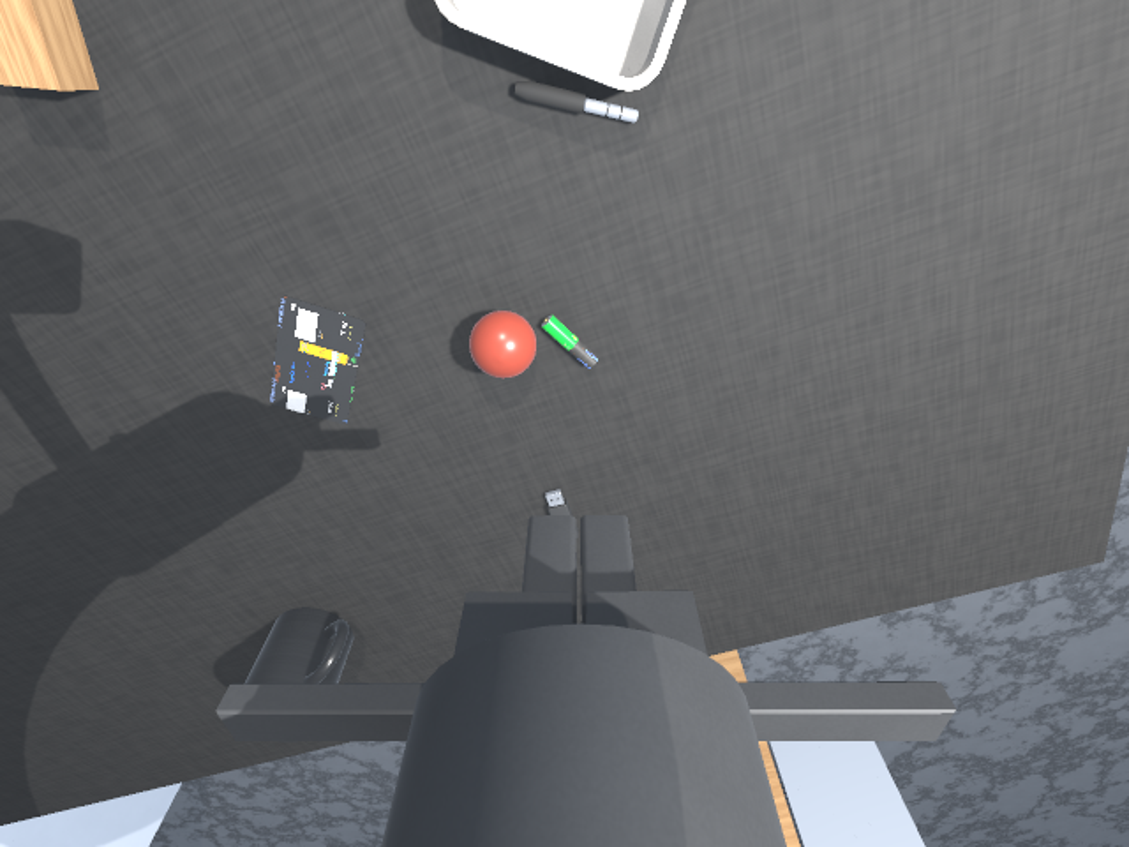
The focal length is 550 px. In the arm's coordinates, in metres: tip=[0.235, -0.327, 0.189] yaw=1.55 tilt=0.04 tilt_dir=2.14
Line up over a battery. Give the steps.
Battery: pixel (570, 341)
Going straight down, the gripper lands at: (562, 264)
Offset right in the picture ≈ 0.004 m
Offset up in the picture ≈ -0.048 m
Picture right, in the arm's axes = (cos(yaw), sin(yaw)) = (cos(1.55), sin(1.55)) = (0.021, 1.000)
Picture up, in the arm's axes = (-sin(yaw), cos(yaw)) = (-1.000, 0.021)
Move = offset right × picture right + offset up × picture up = 0.004 × (0.021, 1.000) + (-0.048) × (-1.000, 0.021) = (0.048, 0.003) m
New position = tip + move = (0.235, -0.327) + (0.048, 0.003) = (0.283, -0.324) m
Length of the move = √(0.048² + 0.003²) = 0.048 m
Lined up before moving (within 0.02 m)? 0.048 ≥ 0.02, so no
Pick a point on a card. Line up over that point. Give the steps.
Card: pixel (316, 360)
Going straight down, the gripper lands at: (562, 264)
Offset right in the picture ≈ -0.171 m
Offset up in the picture ≈ -0.062 m
Picture right, in the arm's axes = (cos(yaw), sin(yaw)) = (cos(1.55), sin(1.55)) = (0.021, 1.000)
Picture up, in the arm's axes = (-sin(yaw), cos(yaw)) = (-1.000, 0.021)
Move = offset right × picture right + offset up × picture up = -0.171 × (0.021, 1.000) + (-0.062) × (-1.000, 0.021) = (0.058, -0.172) m
New position = tip + move = (0.235, -0.327) + (0.058, -0.172) = (0.293, -0.499) m
Length of the move = √(0.058² + (-0.172)²) = 0.182 m
Lined up before moving (within 0.02 m)? 0.182 ≥ 0.02, so no
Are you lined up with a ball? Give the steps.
Ball: pixel (503, 344)
Going straight down, the gripper lands at: (562, 264)
Offset right in the picture ≈ -0.037 m
Offset up in the picture ≈ -0.036 m
Picture right, in the arm's axes = (cos(yaw), sin(yaw)) = (cos(1.55), sin(1.55)) = (0.021, 1.000)
Picture up, in the arm's axes = (-sin(yaw), cos(yaw)) = (-1.000, 0.021)
Move = offset right × picture right + offset up × picture up = -0.037 × (0.021, 1.000) + (-0.036) × (-1.000, 0.021) = (0.035, -0.038) m
New position = tip + move = (0.235, -0.327) + (0.035, -0.038) = (0.270, -0.365) m
Length of the move = √(0.035² + (-0.038)²) = 0.052 m
Lined up (within 0.02 m)? 0.052 ≥ 0.02, so no
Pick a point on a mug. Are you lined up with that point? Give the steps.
Mug: pixel (304, 648)
Going straight down, the gripper lands at: (562, 264)
Offset right in the picture ≈ -0.233 m
Offset up in the picture ≈ -0.315 m
Picture right, in the arm's axes = (cos(yaw), sin(yaw)) = (cos(1.55), sin(1.55)) = (0.021, 1.000)
Picture up, in the arm's axes = (-sin(yaw), cos(yaw)) = (-1.000, 0.021)
Move = offset right × picture right + offset up × picture up = -0.233 × (0.021, 1.000) + (-0.315) × (-1.000, 0.021) = (0.310, -0.240) m
New position = tip + move = (0.235, -0.327) + (0.310, -0.240) = (0.545, -0.567) m
Length of the move = √(0.310² + (-0.240)²) = 0.392 m
Lined up (within 0.02 m)? 0.392 ≥ 0.02, so no
